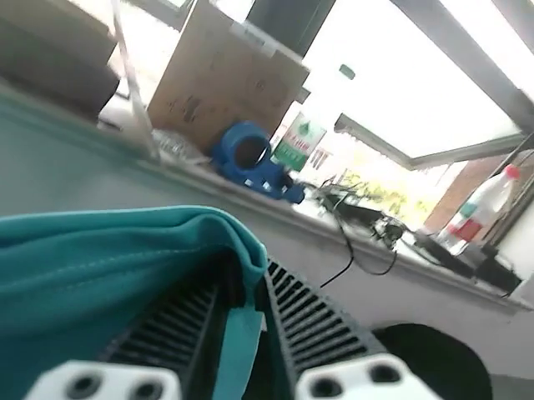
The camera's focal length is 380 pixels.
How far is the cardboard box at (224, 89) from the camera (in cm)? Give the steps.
Actual size: about 24.1 cm
Edges: (196, 143), (257, 29)
Size in the image = sqrt((257 - 196)^2 + (143 - 29)^2) = 129 px
Depth = focal length * actual size / size in the image = 380 * 24.1 / 129 = 71.0 cm
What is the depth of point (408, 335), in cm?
96.9
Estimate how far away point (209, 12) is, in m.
0.653
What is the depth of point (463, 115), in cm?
155.1
